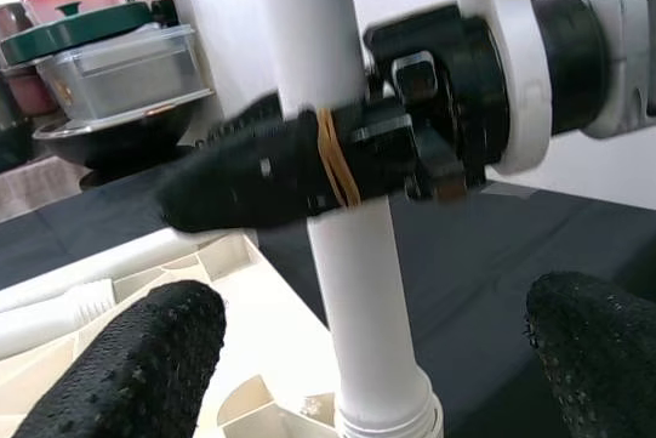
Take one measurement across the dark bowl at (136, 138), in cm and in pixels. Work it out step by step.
Actual size ≈ 24.6 cm
Opposite edges: (50, 152), (184, 131)
Size in the image = √((184 − 50)² + (152 − 131)²) = 136 px
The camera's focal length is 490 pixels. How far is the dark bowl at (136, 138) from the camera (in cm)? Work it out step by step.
Distance from the camera = focal length × actual size / size in the image = 490 × 24.6 / 136 = 88.6 cm
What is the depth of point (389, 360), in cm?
22.1
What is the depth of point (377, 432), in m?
0.225
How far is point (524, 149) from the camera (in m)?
0.152
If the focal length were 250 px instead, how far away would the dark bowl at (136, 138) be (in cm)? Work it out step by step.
Distance from the camera = focal length × actual size / size in the image = 250 × 24.6 / 136 = 45.2 cm
